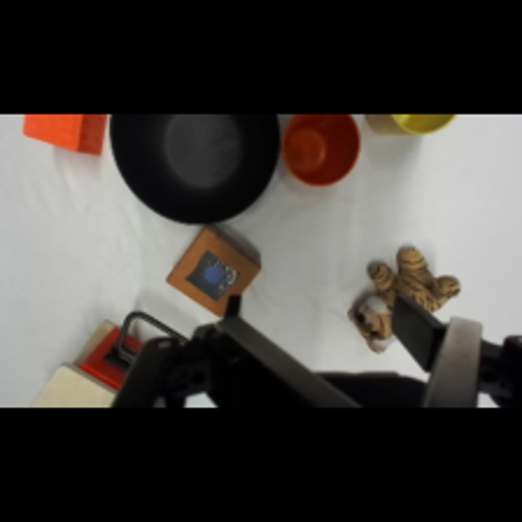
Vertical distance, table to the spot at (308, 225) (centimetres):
0
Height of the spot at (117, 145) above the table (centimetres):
6
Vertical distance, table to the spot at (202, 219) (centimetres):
5
